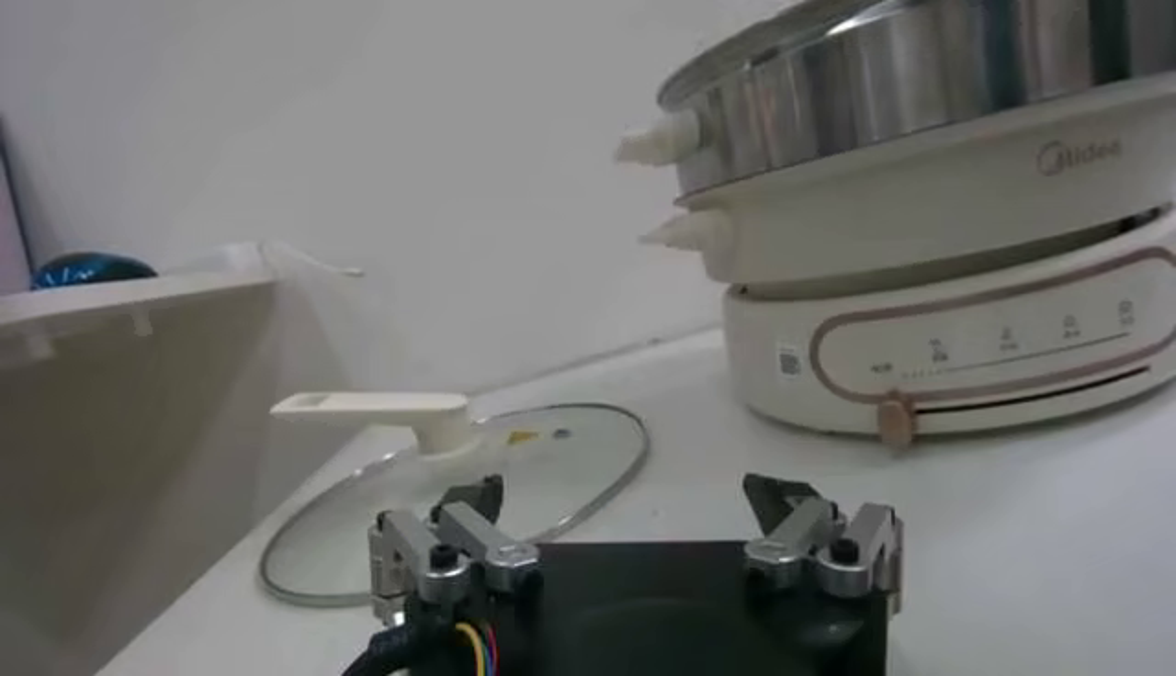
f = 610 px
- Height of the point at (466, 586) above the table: 95 mm
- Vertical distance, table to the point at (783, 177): 159 mm
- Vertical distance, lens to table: 163 mm
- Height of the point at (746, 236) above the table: 132 mm
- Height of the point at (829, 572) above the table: 81 mm
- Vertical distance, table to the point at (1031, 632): 0 mm
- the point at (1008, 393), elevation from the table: 32 mm
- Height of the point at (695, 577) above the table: 84 mm
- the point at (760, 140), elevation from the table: 181 mm
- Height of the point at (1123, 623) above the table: 0 mm
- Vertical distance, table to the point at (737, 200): 153 mm
